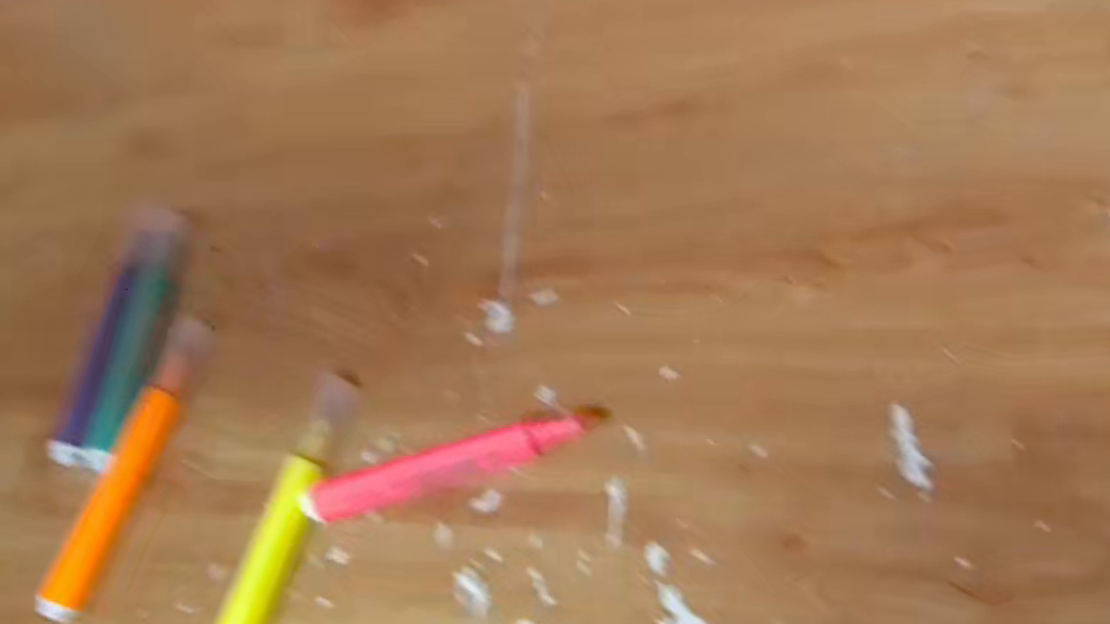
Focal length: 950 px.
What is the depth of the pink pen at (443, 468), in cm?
37.7
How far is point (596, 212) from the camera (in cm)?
41.1
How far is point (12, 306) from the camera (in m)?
0.532
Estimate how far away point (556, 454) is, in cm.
36.0
